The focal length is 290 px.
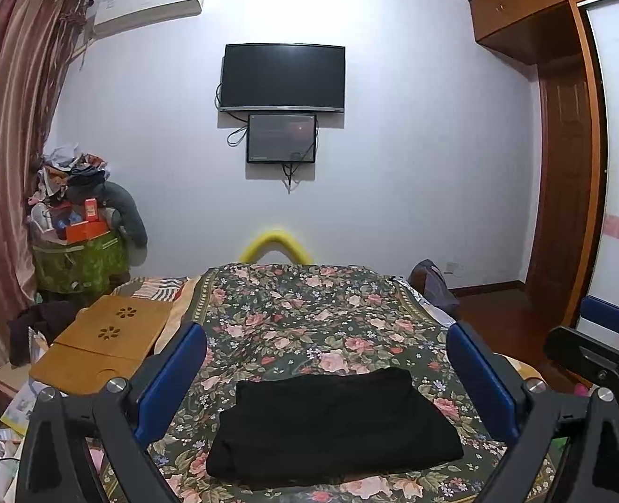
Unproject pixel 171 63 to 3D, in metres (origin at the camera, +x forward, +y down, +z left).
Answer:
(1.404, -1.180, 0.906)

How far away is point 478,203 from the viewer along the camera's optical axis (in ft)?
6.181

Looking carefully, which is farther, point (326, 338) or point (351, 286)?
point (351, 286)

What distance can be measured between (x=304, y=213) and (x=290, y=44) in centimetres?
106.7

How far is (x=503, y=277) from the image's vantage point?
6.936ft

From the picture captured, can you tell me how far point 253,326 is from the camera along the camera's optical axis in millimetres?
805

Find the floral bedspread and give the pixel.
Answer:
(306, 310)

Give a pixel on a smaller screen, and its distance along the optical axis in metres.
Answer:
(281, 139), 1.552 metres

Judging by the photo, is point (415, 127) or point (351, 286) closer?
point (351, 286)

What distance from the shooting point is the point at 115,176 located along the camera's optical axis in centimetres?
155.5

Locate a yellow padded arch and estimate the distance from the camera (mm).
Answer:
(275, 237), 1765 mm

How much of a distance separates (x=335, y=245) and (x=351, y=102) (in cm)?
91.6

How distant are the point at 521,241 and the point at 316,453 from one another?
8.416 ft

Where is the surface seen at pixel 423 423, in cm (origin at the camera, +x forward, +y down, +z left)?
(33.0, 24.3, -15.5)

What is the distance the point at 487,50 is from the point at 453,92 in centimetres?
60.9

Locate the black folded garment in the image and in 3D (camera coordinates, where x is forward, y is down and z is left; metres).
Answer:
[334,428], at (0.327, 0.233, -0.030)

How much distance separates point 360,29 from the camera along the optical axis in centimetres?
145.8

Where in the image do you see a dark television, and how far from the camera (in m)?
(283, 75), 1.455 m

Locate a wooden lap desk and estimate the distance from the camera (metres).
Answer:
(104, 343), 0.640 metres

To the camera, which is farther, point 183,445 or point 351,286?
point 351,286

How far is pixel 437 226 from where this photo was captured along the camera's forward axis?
189.6 centimetres

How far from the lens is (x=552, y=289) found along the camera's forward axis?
5.655 ft

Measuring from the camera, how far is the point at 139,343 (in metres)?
0.683
